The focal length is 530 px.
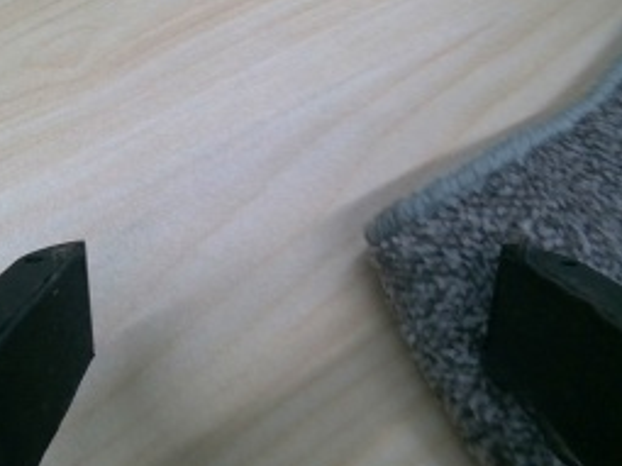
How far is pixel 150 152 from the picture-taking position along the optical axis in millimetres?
128

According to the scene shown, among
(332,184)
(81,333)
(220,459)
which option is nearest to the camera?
(81,333)

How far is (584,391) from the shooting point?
0.077 m

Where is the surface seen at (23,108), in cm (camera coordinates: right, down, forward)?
(-7.3, -3.2, 12.7)

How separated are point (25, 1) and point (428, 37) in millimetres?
112

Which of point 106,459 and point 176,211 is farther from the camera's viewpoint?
point 176,211

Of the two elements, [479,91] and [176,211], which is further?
[479,91]

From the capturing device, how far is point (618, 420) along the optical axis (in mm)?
72

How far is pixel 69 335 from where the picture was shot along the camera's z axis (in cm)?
7.9

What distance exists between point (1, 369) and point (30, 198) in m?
0.071

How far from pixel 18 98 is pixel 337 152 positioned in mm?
83

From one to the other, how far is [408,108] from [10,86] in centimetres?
10.4

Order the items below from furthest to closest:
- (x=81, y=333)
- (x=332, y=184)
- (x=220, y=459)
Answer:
(x=332, y=184), (x=220, y=459), (x=81, y=333)

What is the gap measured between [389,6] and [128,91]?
0.256 feet

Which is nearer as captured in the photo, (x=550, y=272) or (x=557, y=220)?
(x=550, y=272)

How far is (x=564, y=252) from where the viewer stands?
111 millimetres

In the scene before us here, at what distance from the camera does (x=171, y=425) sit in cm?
10.8

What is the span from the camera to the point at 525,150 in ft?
0.400

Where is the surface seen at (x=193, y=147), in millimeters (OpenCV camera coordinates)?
(-30, -21, 131)

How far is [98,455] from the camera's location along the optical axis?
103 millimetres

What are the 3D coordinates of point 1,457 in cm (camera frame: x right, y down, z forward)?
(-3.8, 2.8, 6.0)

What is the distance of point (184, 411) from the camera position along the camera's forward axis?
0.358 ft

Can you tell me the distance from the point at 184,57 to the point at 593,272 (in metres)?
0.108
